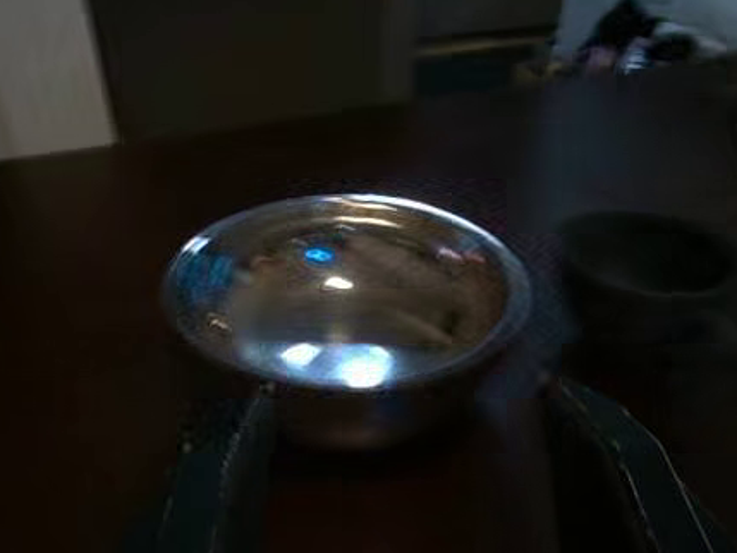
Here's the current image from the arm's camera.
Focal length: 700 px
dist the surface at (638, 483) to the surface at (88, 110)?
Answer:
39.1 inches.
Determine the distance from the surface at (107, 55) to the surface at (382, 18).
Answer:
15.3 inches.
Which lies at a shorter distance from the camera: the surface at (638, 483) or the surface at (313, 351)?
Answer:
The surface at (638, 483).
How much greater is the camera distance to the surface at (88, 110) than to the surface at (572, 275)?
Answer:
23.8 inches.
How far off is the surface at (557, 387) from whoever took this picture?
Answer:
3.9 inches.
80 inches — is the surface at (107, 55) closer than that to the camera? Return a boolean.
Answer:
True
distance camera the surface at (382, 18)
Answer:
40.8 inches.
